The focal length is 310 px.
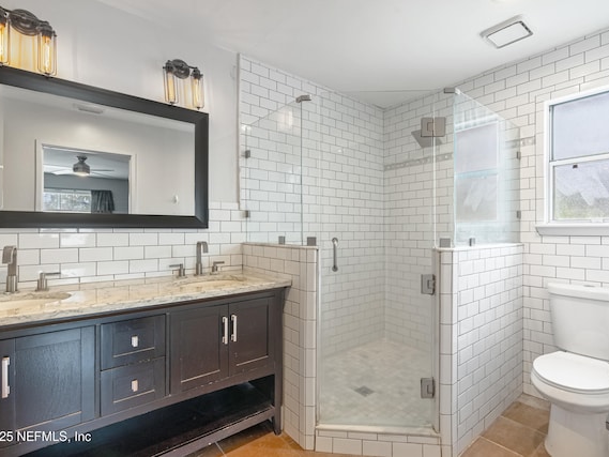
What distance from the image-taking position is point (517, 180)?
8.05ft

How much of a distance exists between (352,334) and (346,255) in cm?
72

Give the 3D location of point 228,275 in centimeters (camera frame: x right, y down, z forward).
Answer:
(-56, 35, 235)

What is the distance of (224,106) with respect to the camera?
8.18 ft

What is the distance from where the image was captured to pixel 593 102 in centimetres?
214

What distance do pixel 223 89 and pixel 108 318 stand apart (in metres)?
1.84

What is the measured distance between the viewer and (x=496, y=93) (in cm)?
262

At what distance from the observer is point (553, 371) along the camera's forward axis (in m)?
1.72

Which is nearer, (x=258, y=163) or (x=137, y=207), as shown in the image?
(x=137, y=207)

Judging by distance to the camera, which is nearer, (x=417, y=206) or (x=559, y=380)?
(x=559, y=380)

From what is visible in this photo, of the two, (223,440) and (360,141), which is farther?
(360,141)

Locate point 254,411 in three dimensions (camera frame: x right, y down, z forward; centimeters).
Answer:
(-31, 113, 195)

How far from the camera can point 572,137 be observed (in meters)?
2.23

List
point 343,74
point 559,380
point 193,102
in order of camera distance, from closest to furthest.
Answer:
1. point 559,380
2. point 193,102
3. point 343,74

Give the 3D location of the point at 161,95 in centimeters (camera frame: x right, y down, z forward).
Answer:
(-100, -93, 223)

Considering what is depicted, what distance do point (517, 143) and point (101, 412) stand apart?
10.5 ft

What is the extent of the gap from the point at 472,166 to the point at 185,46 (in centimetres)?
223

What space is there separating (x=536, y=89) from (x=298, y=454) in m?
3.07

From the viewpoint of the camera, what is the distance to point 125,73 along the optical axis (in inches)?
82.5

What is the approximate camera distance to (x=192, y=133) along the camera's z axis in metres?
2.33

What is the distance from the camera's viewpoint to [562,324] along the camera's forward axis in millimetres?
2057

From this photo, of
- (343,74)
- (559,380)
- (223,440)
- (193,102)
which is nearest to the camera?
(559,380)

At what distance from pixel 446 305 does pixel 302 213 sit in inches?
45.3
